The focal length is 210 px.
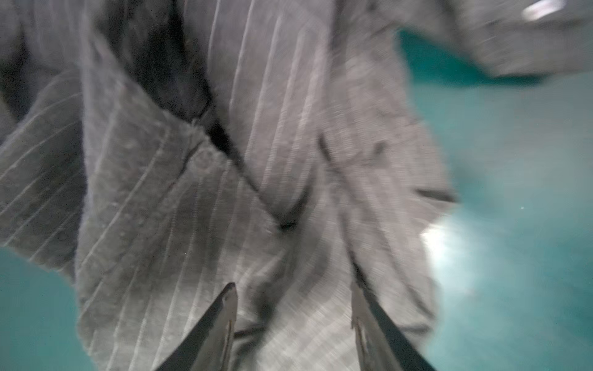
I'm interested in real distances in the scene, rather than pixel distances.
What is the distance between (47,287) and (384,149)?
0.305 metres

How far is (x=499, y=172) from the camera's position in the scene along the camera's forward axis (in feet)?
0.510

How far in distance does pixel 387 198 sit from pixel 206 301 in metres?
0.127

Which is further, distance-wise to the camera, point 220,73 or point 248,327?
point 248,327

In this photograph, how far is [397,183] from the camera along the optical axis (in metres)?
0.139

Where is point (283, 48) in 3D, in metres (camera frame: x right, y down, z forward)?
(-0.005, -0.060, 0.101)

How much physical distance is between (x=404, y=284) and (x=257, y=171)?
0.384ft

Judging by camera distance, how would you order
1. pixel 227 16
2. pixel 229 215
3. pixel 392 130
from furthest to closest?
pixel 392 130 > pixel 229 215 > pixel 227 16

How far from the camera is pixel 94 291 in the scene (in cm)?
10.3

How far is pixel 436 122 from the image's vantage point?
0.507 ft

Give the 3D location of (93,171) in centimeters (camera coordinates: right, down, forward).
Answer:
(-9.2, -0.4, 9.5)

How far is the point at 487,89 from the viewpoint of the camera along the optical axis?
0.151m

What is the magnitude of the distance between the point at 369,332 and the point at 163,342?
118 millimetres

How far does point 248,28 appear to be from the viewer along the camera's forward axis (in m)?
0.098

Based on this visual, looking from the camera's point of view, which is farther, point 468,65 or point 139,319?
point 468,65

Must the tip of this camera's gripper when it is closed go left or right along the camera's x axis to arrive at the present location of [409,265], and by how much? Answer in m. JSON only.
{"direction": "right", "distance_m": 0.076}

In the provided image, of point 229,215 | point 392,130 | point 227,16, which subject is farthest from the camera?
point 392,130

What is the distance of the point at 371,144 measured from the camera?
0.451 ft

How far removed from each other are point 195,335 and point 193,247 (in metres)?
0.060

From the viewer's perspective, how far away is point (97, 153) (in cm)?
9.4

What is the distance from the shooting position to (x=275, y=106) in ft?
0.352

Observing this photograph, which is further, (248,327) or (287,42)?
(248,327)

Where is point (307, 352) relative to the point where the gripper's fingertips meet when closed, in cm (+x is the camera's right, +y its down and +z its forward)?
(0.9, 4.6, 3.1)

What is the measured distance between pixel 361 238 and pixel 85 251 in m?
0.149

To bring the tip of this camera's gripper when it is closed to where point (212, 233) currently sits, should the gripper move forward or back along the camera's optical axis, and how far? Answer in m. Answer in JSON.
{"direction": "forward", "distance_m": 0.027}

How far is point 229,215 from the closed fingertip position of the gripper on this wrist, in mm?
56

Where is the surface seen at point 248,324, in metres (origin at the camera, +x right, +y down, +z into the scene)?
(-0.029, 0.085, 0.132)
